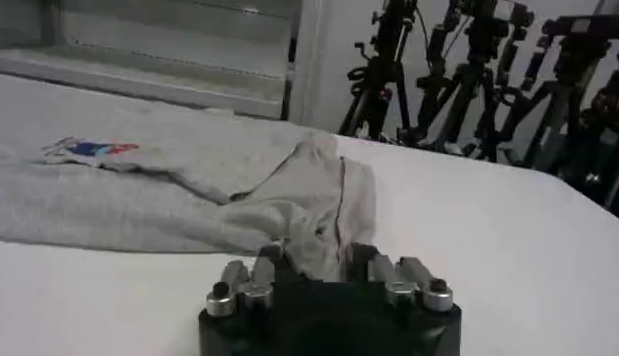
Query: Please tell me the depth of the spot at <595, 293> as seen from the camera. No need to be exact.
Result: 10 in
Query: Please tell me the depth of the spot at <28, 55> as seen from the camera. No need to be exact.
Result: 39 in
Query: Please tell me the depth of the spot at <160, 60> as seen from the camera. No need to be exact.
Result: 47 in
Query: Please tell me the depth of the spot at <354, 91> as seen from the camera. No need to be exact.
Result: 35 in
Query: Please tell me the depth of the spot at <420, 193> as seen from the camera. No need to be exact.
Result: 14 in
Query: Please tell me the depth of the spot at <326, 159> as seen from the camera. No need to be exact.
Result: 14 in
